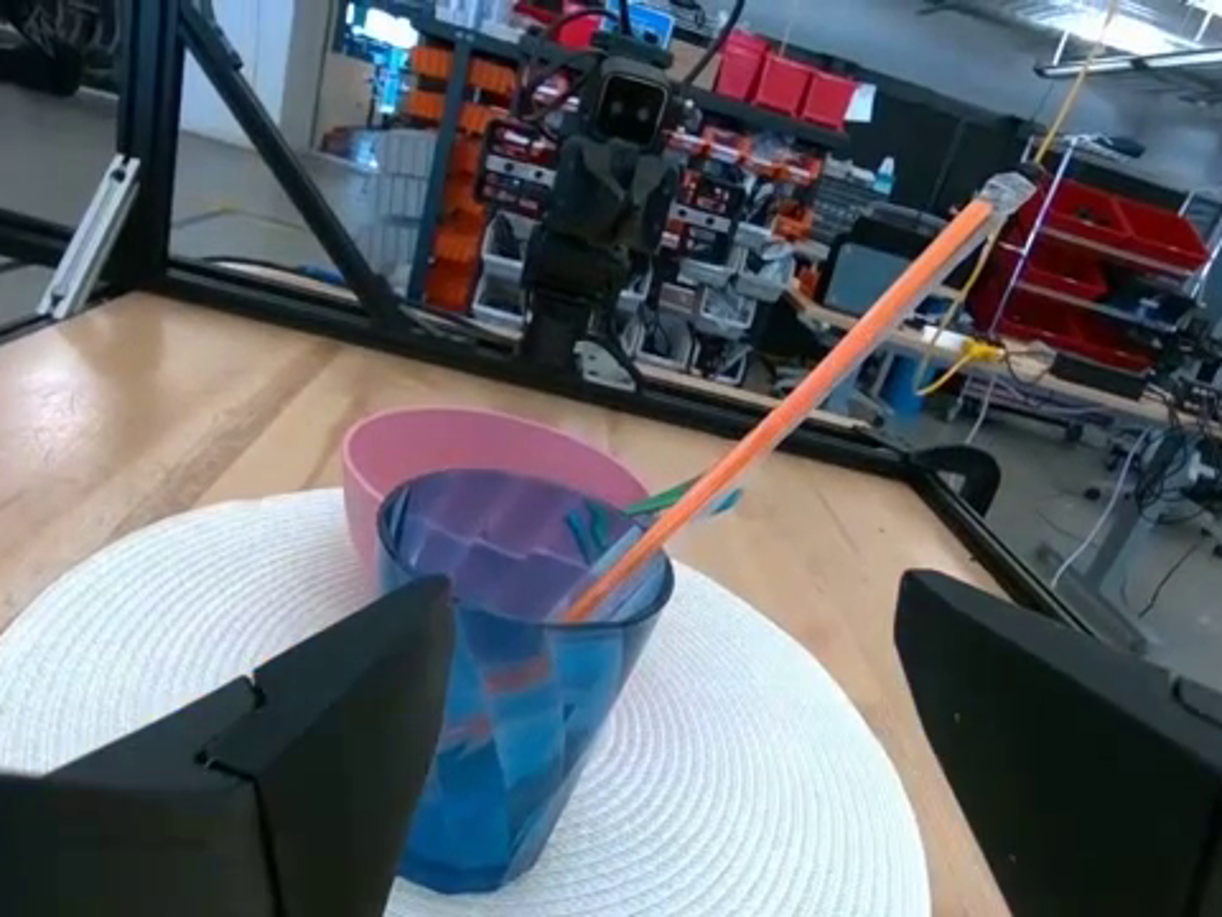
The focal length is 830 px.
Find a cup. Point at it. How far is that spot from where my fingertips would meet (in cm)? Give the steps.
Where the fingertips would meet: at (672, 603), depth ≈ 10.9 cm
Cup: at (500, 531), depth ≈ 28.5 cm
Ahead = object depth − fingertip depth = 28.5 − 10.9 = 17.6 cm
Right of the fingertips ≈ -4.2 cm
Down from the fingertips ≈ 0.5 cm
Distance = √(ahead² + right² + down²) = √(17.6² + (-4.2)² + 0.5²) = 18.1 cm
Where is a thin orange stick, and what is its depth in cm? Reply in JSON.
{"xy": [1004, 194], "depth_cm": 24.1}
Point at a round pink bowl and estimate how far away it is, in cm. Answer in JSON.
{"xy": [403, 444], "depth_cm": 42.3}
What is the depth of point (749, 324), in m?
2.327
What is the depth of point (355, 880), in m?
0.075
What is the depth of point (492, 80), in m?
2.517
